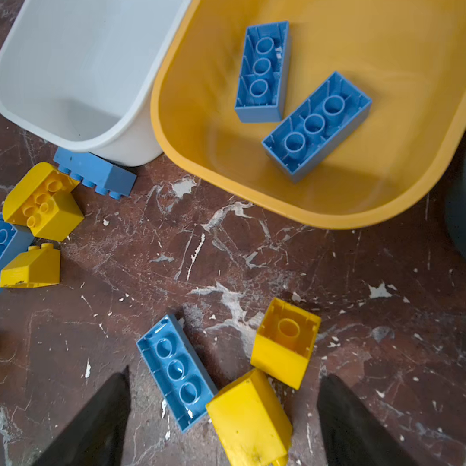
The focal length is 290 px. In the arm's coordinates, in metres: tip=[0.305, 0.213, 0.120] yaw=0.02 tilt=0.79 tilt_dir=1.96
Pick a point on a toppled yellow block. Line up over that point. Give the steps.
Toppled yellow block: pixel (33, 269)
Spot straight below the gripper: (265, 349)
Offset right in the image: about -0.189 m
Offset up in the image: about 0.049 m
Image right, in the arm's axes = (cos(yaw), sin(yaw)) = (cos(0.02), sin(0.02)) = (1.000, 0.020)
Image up, in the arm's axes = (-sin(yaw), cos(yaw)) = (-0.020, 1.000)
Move = offset right * image right + offset up * image up = -0.189 * (1.000, 0.020) + 0.049 * (-0.020, 1.000) = (-0.190, 0.045) m
Goal = tip + move = (0.305, 0.213) + (-0.190, 0.045) = (0.115, 0.258) m
Length of the move = sqrt((-0.190)^2 + 0.045^2) = 0.195 m
Lined up already (within 0.02 m)? 0.195 >= 0.02, so no
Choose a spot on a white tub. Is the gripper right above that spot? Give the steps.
White tub: pixel (99, 17)
Spot straight below the gripper: (265, 349)
Offset right in the image: about -0.158 m
Offset up in the image: about 0.287 m
Image right, in the arm's axes = (cos(yaw), sin(yaw)) = (cos(0.02), sin(0.02)) = (1.000, 0.020)
Image up, in the arm's axes = (-sin(yaw), cos(yaw)) = (-0.020, 1.000)
Move = offset right * image right + offset up * image up = -0.158 * (1.000, 0.020) + 0.287 * (-0.020, 1.000) = (-0.164, 0.284) m
Goal = tip + move = (0.305, 0.213) + (-0.164, 0.284) = (0.141, 0.497) m
Length of the move = sqrt((-0.164)^2 + 0.284^2) = 0.328 m
Lined up (within 0.02 m)? 0.328 >= 0.02, so no
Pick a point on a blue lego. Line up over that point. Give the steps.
Blue lego: pixel (330, 115)
Spot straight below the gripper: (265, 349)
Offset right in the image: about 0.048 m
Offset up in the image: about 0.132 m
Image right, in the arm's axes = (cos(yaw), sin(yaw)) = (cos(0.02), sin(0.02)) = (1.000, 0.020)
Image up, in the arm's axes = (-sin(yaw), cos(yaw)) = (-0.020, 1.000)
Move = offset right * image right + offset up * image up = 0.048 * (1.000, 0.020) + 0.132 * (-0.020, 1.000) = (0.045, 0.133) m
Goal = tip + move = (0.305, 0.213) + (0.045, 0.133) = (0.350, 0.346) m
Length of the move = sqrt(0.045^2 + 0.133^2) = 0.140 m
Lined up already (within 0.02 m)? 0.140 >= 0.02, so no
